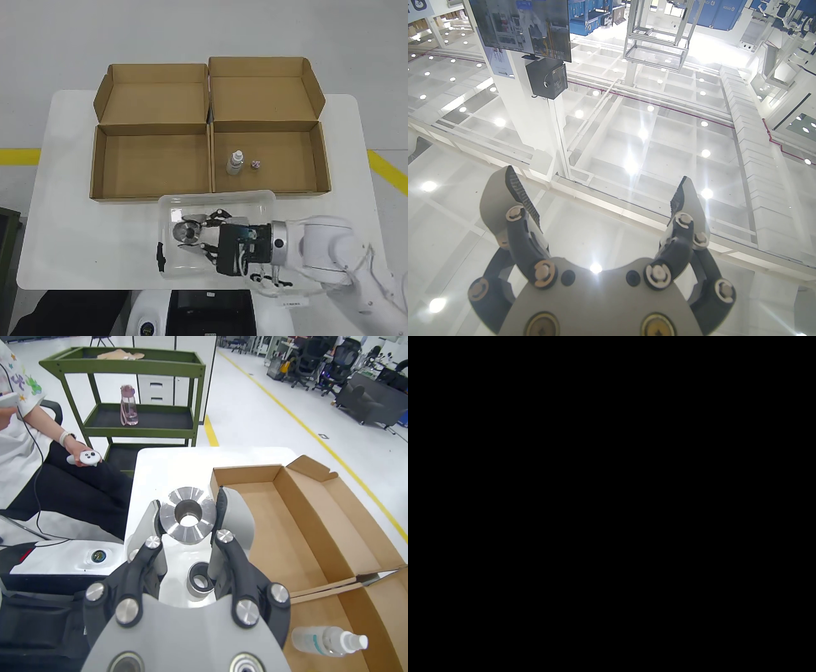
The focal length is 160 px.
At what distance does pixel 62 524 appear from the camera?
3.202 ft

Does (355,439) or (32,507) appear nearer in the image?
(32,507)

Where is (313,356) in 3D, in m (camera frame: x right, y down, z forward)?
(2.175, -2.913, 2.935)

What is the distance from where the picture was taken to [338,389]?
3.15 meters

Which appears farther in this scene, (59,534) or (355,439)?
(355,439)

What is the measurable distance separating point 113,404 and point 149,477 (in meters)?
0.94

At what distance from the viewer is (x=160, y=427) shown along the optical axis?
38.72 inches

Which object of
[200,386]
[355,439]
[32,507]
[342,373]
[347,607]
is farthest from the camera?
[342,373]

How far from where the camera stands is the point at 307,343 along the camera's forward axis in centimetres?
279.8

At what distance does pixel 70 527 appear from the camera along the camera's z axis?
3.170 ft

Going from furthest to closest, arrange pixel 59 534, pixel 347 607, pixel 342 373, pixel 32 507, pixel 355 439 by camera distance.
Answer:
pixel 342 373 → pixel 355 439 → pixel 59 534 → pixel 32 507 → pixel 347 607

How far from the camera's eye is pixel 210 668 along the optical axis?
0.04 metres

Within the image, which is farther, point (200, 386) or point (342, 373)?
point (342, 373)

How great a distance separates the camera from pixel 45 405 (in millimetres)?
636

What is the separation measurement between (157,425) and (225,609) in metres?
1.12

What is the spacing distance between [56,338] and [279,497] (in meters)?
7.52

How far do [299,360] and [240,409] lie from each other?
7.264 feet

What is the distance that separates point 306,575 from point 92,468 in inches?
30.66

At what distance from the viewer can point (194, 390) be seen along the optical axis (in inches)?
65.07

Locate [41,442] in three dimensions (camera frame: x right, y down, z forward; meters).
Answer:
(-0.603, -0.227, 0.529)

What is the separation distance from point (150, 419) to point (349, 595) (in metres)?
1.23

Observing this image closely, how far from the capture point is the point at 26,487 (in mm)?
486

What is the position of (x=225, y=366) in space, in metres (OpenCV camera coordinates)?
(0.512, -3.243, 3.631)
